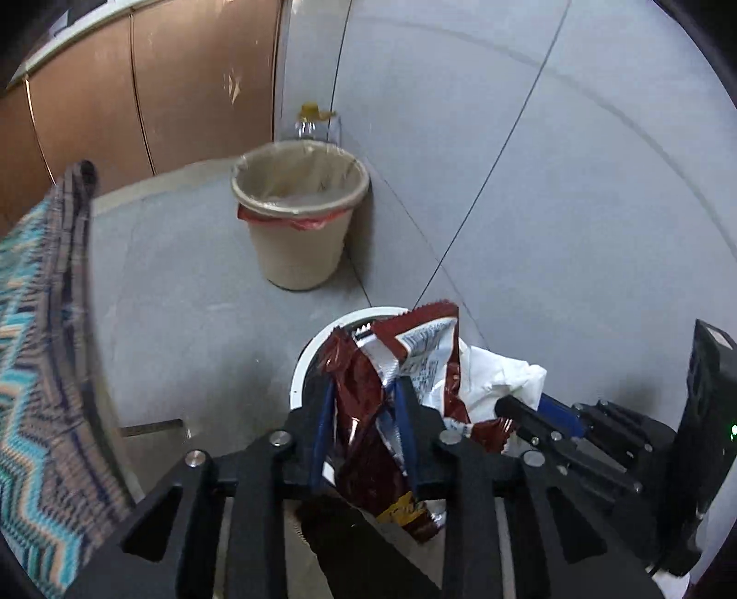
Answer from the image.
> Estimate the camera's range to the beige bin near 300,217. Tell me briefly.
Roughly 440 mm.
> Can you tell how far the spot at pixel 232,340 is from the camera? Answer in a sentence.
The camera is 585 mm from the spot at pixel 232,340.
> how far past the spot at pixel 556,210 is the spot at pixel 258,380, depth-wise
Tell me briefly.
Something like 349 mm.
